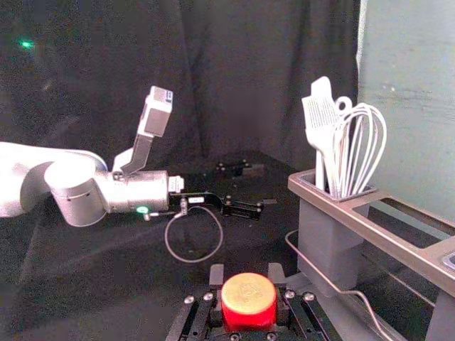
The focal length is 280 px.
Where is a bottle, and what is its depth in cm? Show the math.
Pixel: (249, 302)
Opposite edges: (221, 302), (277, 299)
Apparent size = sqrt((277 - 221)**2 + (302 - 299)**2) = 56 px
Real size ~ 2.6 cm
Distance from the camera = focal length * real size / apparent size = 280 * 2.6 / 56 = 13.0 cm
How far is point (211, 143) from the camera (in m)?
0.87
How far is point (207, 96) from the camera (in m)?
0.82
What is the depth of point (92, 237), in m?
0.49
